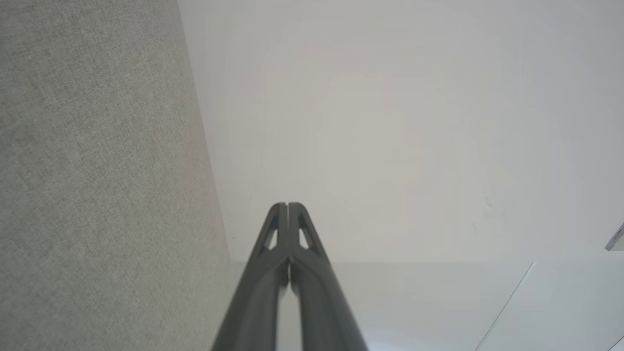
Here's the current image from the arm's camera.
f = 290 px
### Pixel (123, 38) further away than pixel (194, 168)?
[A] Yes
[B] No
B

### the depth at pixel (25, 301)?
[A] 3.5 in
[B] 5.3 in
B

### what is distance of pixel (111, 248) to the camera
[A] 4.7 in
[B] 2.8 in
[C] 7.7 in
C

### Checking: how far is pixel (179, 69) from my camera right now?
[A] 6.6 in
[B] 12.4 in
B

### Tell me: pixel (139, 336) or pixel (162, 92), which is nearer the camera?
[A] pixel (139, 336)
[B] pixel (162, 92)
A

